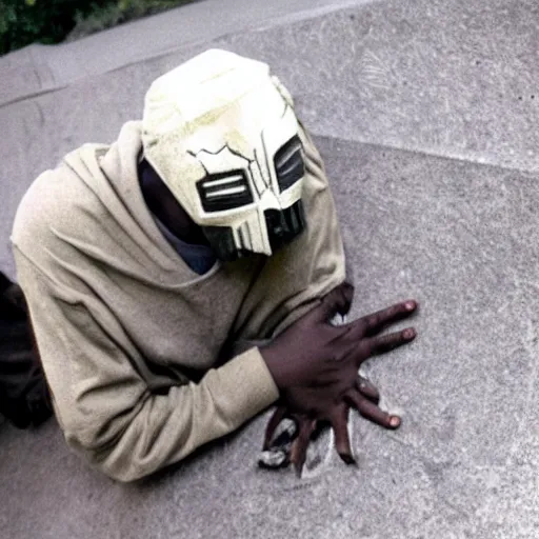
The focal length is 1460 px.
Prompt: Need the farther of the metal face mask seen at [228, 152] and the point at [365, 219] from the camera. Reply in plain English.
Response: Comparing the point at [365, 219] and the metal face mask seen at [228, 152], the more distant object is the point at [365, 219].

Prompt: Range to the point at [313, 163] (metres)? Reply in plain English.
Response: The z-distance from the camera to the point at [313, 163] is 2.13 m.

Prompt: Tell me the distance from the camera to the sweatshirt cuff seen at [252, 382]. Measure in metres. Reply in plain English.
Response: Looking through the camera, the sweatshirt cuff seen at [252, 382] is about 2.09 m away.

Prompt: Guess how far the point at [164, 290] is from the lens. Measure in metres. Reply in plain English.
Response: The point at [164, 290] lies at roughly 2.06 m from the camera.

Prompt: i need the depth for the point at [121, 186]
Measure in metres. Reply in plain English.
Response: From the viewpoint of this photo, the point at [121, 186] is 2.00 m away.

